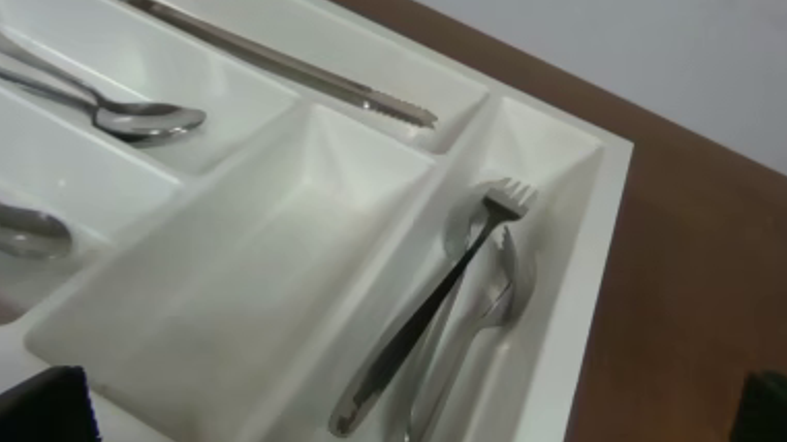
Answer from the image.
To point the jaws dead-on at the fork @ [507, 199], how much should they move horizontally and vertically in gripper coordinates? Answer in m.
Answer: 0.06 m right, 0.12 m down
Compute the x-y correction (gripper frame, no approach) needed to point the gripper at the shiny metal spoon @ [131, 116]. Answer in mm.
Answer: 152 mm left, 60 mm down
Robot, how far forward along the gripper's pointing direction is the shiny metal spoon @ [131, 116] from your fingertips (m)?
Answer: 0.27 m
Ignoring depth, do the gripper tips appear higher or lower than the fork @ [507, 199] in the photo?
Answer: lower
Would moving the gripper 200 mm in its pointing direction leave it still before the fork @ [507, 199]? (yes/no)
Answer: yes
